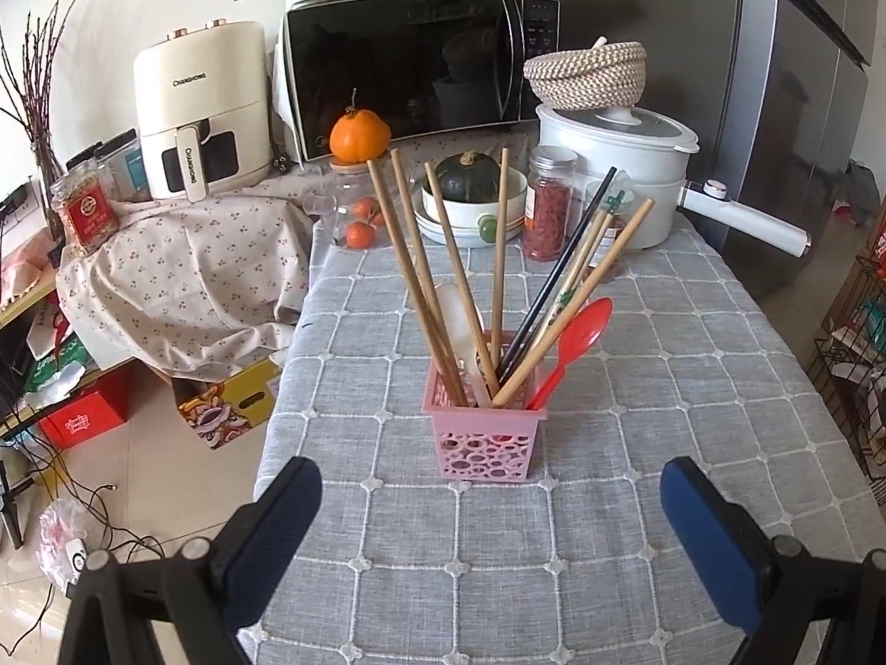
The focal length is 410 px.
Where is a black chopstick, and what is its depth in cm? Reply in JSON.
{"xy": [520, 344], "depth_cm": 27.1}
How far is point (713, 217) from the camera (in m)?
0.487
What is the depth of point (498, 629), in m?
0.224
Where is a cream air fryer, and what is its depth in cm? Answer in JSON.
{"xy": [201, 94], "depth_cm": 38.8}
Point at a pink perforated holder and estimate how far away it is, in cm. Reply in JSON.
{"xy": [479, 445], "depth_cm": 27.3}
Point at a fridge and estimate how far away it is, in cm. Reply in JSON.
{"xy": [736, 61], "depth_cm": 43.7}
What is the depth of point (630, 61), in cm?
39.7
